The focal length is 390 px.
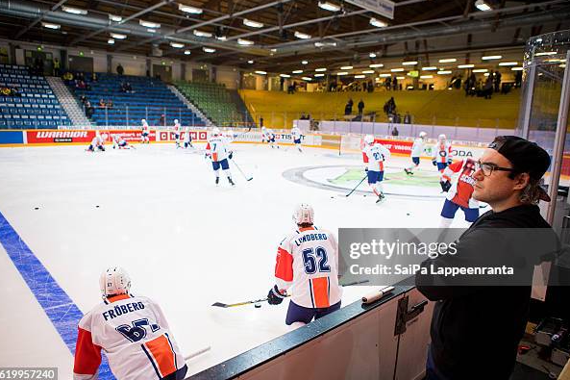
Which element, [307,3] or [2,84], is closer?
[307,3]

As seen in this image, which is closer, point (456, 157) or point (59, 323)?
point (59, 323)

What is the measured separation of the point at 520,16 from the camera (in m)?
14.0

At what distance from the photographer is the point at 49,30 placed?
72.0 feet

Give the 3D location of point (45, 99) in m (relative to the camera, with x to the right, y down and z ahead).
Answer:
(-12.95, -4.89, 21.21)

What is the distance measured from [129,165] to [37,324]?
10513mm

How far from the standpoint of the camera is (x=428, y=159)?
18.4m

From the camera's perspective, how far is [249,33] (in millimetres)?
19484

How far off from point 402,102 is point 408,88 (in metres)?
4.84

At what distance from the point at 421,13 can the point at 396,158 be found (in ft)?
21.2

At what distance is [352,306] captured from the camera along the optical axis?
5.43 ft

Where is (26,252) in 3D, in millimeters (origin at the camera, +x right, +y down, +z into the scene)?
(-3280, 792, 4966)

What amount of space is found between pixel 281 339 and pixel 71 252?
4.52m

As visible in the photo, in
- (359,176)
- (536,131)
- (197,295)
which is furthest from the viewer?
(359,176)

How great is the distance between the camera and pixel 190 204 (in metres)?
7.93

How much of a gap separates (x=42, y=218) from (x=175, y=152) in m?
11.7

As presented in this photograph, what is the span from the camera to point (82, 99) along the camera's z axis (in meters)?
22.6

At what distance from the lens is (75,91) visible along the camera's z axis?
2365 centimetres

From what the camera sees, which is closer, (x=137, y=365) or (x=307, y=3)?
(x=137, y=365)

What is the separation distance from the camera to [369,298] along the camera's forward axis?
1650 mm

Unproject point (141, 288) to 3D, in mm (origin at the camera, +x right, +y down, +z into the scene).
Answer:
(-1472, 1008, 4022)

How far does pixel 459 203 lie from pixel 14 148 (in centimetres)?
1839

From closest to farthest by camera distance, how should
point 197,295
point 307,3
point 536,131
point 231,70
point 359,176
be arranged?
point 536,131, point 197,295, point 359,176, point 307,3, point 231,70
